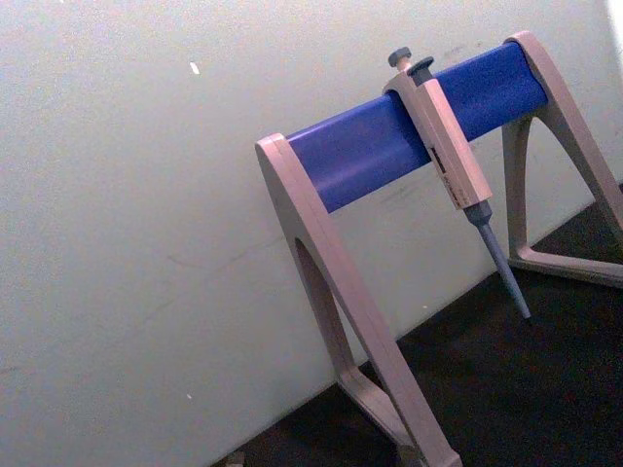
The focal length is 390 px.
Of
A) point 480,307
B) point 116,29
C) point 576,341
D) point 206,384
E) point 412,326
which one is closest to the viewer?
point 576,341

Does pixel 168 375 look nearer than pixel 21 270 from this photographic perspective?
No

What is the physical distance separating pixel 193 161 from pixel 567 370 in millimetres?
328

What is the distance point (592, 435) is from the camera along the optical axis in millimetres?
201

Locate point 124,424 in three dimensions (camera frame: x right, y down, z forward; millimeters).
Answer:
(-185, 192, 371)

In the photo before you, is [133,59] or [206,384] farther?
[206,384]

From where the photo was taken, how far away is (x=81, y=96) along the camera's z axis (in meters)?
0.313

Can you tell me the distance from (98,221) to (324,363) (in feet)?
0.894

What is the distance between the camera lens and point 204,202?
36.0 cm

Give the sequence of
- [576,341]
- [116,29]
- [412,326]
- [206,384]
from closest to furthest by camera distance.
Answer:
[576,341]
[116,29]
[206,384]
[412,326]

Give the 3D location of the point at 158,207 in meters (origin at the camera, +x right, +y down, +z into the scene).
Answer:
(-0.141, -0.018, 0.347)

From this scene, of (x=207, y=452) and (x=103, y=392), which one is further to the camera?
(x=207, y=452)

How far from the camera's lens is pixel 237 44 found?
13.59 inches

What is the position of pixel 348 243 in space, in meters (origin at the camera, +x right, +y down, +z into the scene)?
(0.037, 0.017, 0.412)

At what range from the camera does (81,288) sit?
33.8 cm

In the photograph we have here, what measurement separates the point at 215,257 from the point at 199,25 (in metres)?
0.209

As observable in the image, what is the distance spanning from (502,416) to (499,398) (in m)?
0.017

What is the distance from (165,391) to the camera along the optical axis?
14.92 inches

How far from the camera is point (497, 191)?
1.505ft

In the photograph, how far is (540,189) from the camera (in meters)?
0.474

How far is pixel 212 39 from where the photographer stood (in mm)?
338

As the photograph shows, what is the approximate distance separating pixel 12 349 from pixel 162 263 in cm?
14.2

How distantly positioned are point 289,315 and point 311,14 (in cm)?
30.0
